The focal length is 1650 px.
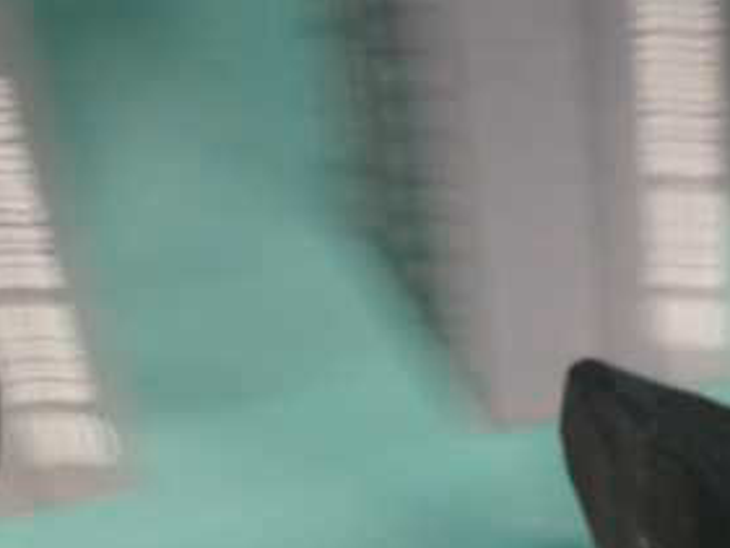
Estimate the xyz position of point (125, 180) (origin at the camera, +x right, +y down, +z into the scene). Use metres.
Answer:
(-0.054, -0.021, 0.379)

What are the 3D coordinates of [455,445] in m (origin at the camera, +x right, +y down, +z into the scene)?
(0.024, 0.045, 0.438)

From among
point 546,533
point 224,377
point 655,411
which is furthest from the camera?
point 546,533

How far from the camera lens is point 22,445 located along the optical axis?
294 mm

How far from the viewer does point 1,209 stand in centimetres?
27.5

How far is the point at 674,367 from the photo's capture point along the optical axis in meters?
0.33

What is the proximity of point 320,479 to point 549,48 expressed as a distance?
167mm

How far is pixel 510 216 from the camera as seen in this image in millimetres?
309

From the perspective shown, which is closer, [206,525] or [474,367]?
[474,367]

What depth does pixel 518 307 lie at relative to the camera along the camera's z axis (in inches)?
12.51

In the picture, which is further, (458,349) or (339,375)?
(339,375)

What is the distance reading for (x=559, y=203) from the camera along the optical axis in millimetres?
310

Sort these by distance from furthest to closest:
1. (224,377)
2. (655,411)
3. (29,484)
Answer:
(224,377), (29,484), (655,411)

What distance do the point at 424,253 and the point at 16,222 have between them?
0.09 m

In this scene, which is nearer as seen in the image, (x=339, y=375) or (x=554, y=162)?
(x=554, y=162)

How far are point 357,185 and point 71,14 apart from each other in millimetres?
74

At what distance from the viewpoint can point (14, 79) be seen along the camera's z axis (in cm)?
26.7

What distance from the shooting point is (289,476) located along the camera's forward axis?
0.43 metres

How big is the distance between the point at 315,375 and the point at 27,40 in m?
0.11

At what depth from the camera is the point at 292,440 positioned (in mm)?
422

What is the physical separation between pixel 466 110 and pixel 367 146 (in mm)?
62

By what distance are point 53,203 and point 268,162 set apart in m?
0.12

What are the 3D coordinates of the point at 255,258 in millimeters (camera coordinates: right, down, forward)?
(-26, -4, 397)
